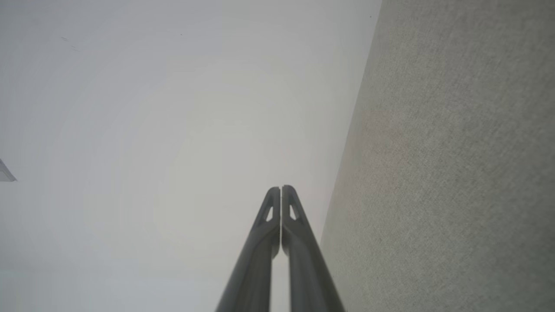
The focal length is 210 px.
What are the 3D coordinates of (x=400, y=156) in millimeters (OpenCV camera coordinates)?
(126, 0, 216)

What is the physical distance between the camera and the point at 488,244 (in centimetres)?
12.5

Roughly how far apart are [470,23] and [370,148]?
0.168 m

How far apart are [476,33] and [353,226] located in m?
0.273

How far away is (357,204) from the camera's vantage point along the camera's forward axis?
0.318 metres

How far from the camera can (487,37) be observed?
0.127 m

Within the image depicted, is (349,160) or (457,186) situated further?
(349,160)

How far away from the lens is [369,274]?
271 millimetres

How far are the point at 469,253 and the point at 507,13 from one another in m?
0.151

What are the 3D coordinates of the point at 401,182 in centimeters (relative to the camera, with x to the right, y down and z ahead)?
(12.4, 2.6, 21.1)

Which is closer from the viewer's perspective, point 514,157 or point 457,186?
point 514,157

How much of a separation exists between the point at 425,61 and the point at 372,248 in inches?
8.45

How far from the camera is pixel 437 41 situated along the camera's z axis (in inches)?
6.72

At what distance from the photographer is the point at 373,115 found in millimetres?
285

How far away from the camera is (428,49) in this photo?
181 mm

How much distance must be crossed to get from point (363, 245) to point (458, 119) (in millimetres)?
208

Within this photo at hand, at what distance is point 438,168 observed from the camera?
165mm

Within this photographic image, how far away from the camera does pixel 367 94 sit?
31.8 cm

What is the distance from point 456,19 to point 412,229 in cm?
17.4

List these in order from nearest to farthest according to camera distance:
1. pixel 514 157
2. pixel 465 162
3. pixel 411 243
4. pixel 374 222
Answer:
1. pixel 514 157
2. pixel 465 162
3. pixel 411 243
4. pixel 374 222

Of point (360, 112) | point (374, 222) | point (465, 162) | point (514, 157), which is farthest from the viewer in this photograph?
point (360, 112)

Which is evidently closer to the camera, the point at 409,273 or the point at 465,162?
the point at 465,162

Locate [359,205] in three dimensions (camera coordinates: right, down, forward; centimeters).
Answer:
(11.9, 7.1, 30.8)
